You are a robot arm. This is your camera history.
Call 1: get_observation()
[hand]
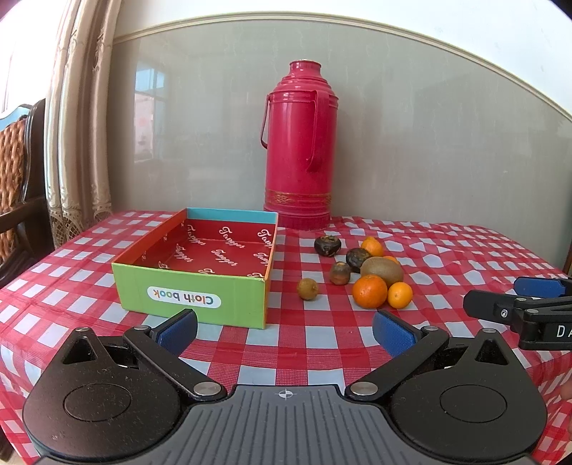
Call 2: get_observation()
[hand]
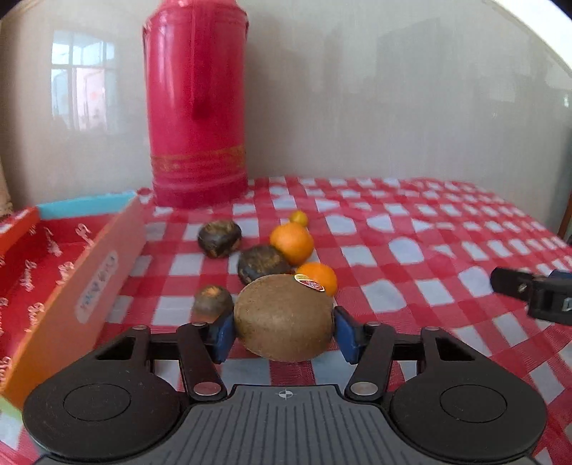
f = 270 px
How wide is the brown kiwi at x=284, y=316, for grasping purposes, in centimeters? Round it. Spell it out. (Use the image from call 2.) Five centimetres
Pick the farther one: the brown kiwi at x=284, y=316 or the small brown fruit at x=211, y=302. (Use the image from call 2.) The small brown fruit
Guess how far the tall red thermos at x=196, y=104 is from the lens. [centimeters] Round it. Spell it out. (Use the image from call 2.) Twenty-six centimetres
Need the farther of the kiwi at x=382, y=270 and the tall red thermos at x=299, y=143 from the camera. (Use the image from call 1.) The tall red thermos
